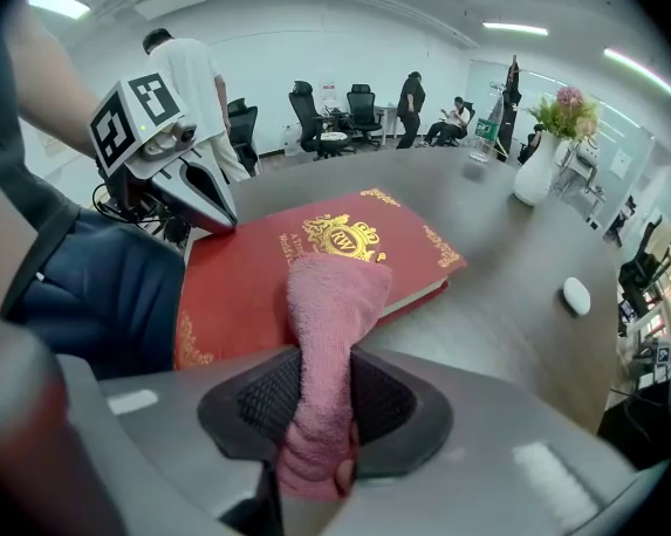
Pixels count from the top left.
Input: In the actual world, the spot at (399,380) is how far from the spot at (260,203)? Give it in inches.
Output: About 14.1 inches
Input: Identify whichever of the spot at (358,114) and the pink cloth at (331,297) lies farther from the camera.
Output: The spot at (358,114)
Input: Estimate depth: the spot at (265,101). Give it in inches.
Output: About 78.5 inches
